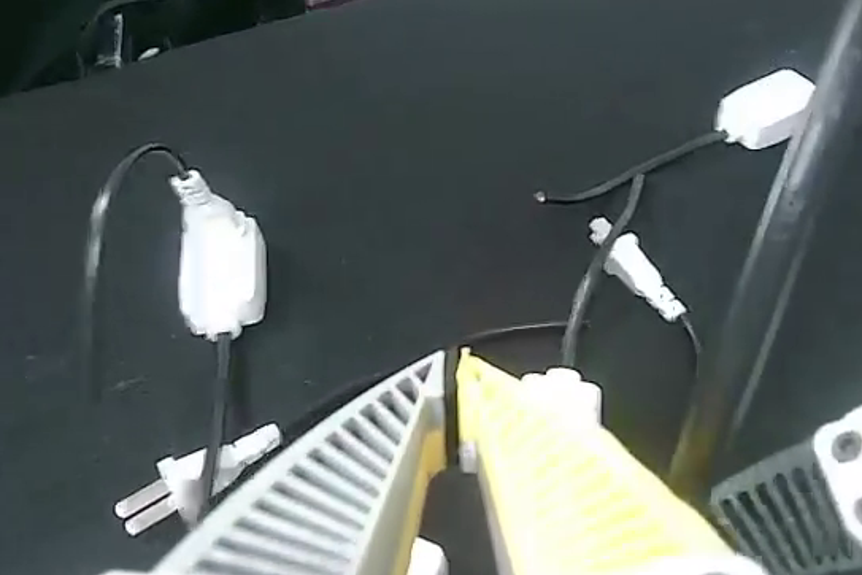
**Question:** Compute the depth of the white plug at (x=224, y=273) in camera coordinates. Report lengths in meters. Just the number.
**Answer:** 0.30

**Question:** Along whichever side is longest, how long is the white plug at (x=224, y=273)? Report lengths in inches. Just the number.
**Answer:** 2

